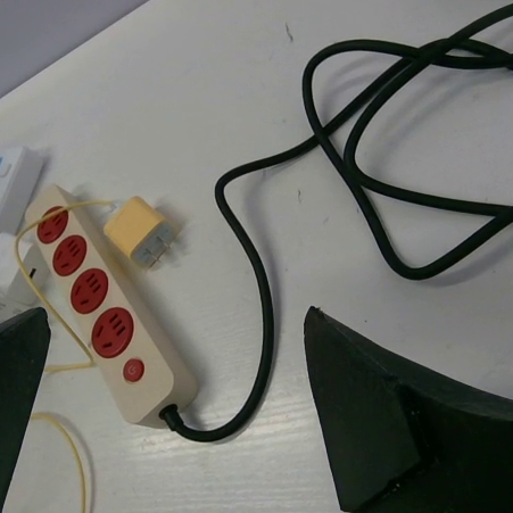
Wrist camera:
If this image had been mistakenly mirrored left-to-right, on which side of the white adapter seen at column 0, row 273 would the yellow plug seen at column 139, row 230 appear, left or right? left
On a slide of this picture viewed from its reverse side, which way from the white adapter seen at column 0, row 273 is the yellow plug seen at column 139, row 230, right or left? left
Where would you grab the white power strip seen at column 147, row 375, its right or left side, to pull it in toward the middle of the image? right
